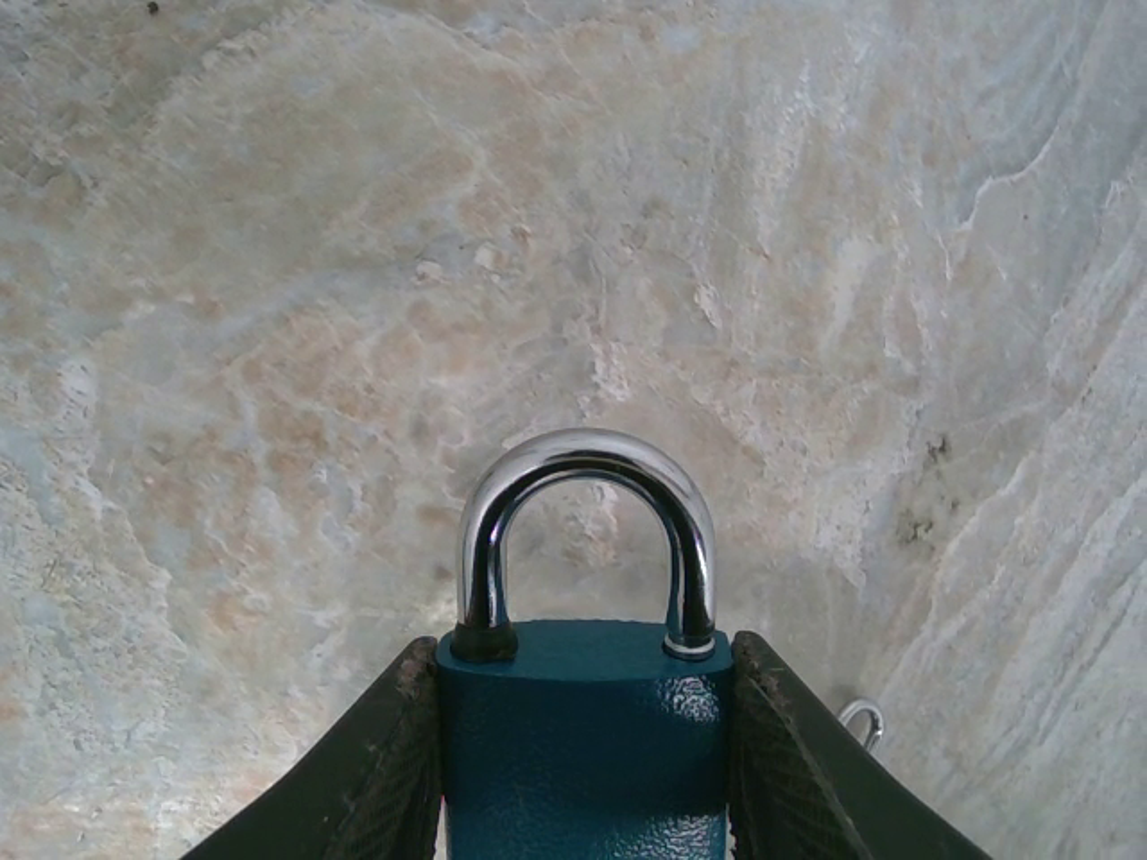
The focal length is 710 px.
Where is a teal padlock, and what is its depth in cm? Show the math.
Position in the image: (586, 726)
Endpoints: (439, 645), (728, 645)
Span in pixels = 728 - 439 = 289 px
True span: about 3.6 cm
Distance from the camera = focal length * true span / span in pixels = 710 * 3.6 / 289 = 8.8 cm
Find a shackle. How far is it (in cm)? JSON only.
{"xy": [563, 455], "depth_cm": 8.4}
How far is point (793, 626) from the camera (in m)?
0.253
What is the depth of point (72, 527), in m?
0.161
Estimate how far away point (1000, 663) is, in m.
0.304
